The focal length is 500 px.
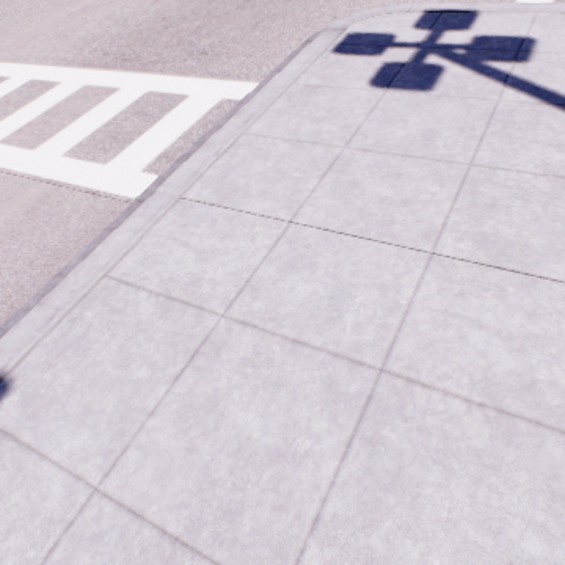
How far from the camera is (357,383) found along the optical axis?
10.7ft

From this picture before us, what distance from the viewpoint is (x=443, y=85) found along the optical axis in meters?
5.73

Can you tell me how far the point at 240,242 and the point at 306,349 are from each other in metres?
1.30

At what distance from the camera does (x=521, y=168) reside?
4474mm

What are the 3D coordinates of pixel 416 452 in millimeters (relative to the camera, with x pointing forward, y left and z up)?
(2922, -749, -944)

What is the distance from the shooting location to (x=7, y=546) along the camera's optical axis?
2.90 meters

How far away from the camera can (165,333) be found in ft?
12.5

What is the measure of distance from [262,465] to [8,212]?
4.58 m

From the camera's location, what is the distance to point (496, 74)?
5.71 metres

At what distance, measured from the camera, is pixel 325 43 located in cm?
707

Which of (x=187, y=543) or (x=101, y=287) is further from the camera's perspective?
(x=101, y=287)

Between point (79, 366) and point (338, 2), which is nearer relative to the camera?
point (79, 366)

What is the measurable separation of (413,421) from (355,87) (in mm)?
4393

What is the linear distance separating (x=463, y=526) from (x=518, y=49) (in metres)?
5.69

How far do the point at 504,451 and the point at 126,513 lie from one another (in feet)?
7.01

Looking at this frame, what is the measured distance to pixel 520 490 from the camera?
2714 millimetres

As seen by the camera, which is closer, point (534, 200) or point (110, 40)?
point (534, 200)

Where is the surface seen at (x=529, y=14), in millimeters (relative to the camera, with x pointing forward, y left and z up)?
(6710, -3376, 3678)

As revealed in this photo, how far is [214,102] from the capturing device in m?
6.93

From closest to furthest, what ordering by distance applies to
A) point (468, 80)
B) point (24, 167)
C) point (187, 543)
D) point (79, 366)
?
point (187, 543), point (79, 366), point (468, 80), point (24, 167)

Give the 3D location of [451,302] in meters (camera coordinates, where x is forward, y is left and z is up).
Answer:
(3.60, -1.19, -0.13)

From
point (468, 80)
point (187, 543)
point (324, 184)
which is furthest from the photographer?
point (468, 80)

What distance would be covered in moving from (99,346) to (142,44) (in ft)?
24.2
